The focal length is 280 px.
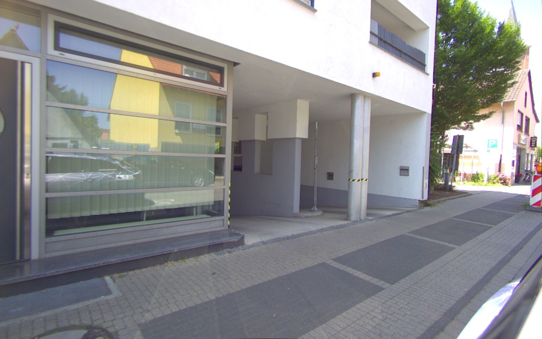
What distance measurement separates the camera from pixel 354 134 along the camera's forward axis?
22.2 ft

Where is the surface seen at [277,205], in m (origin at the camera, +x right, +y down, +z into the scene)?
(0.30, 1.14, 8.49)

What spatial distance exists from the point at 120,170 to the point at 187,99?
5.05 feet

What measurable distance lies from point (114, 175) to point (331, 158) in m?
9.15

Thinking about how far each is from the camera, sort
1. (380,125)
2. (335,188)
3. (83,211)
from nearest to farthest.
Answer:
1. (83,211)
2. (380,125)
3. (335,188)

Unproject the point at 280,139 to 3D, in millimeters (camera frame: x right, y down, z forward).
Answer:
(383, -766, 8400)

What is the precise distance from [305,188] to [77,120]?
405 inches

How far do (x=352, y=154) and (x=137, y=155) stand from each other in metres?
4.79

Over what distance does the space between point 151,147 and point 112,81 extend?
1020 mm

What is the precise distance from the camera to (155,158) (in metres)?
4.38

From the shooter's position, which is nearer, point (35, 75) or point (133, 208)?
point (35, 75)

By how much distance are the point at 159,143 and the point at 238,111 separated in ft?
18.9

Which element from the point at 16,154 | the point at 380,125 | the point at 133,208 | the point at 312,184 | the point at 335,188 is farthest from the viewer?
the point at 312,184

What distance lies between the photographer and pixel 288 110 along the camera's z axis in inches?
314

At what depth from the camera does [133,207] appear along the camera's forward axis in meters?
4.18

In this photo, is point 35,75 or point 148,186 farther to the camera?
point 148,186

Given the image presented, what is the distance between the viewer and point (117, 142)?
3.88m

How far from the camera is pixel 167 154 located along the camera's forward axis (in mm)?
4248

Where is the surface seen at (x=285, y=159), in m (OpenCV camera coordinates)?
(0.53, -0.18, 8.24)

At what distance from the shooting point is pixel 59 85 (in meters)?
3.57

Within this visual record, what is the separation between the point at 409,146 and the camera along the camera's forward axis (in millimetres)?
9268

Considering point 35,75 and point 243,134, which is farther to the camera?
point 243,134

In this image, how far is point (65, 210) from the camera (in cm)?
366
